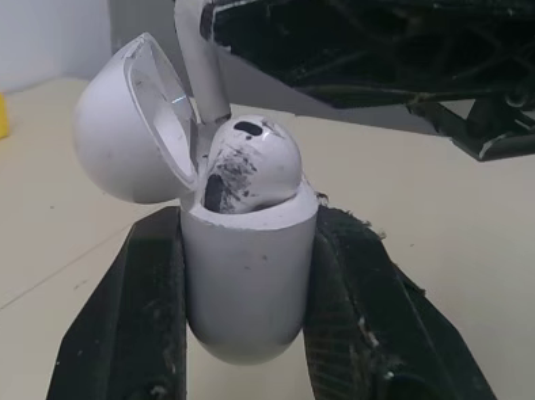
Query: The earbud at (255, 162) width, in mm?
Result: About 13 mm
